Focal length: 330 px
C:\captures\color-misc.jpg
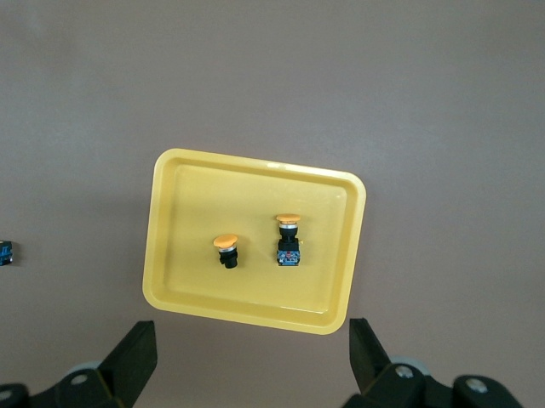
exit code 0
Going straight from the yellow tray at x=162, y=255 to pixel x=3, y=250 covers 26.9 cm.
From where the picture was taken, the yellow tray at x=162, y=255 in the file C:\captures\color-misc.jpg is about 54.7 cm away.
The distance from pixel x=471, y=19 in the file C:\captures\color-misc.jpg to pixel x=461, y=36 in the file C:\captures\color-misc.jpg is 2.8 cm.
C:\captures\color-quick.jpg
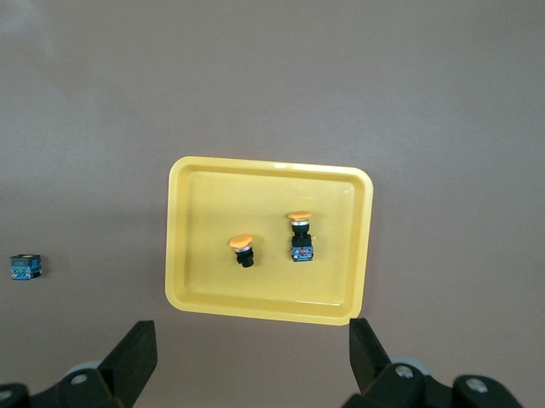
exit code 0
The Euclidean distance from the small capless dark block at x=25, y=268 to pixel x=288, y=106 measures 53.5 cm.
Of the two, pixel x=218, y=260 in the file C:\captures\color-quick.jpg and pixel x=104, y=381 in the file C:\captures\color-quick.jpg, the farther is pixel x=218, y=260 in the file C:\captures\color-quick.jpg.
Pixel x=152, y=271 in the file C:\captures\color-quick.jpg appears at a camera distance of 58.8 cm.
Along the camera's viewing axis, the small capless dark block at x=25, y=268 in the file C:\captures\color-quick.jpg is 57.2 cm out.
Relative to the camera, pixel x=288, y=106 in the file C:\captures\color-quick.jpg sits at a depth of 54.6 cm.
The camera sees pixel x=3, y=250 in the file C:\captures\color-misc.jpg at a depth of 54.9 cm.
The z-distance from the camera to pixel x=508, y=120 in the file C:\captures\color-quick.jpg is 52.4 cm.
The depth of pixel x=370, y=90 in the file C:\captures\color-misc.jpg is 51.6 cm.
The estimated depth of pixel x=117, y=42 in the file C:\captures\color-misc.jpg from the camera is 52.8 cm.
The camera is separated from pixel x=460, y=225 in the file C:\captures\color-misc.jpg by 52.7 cm.
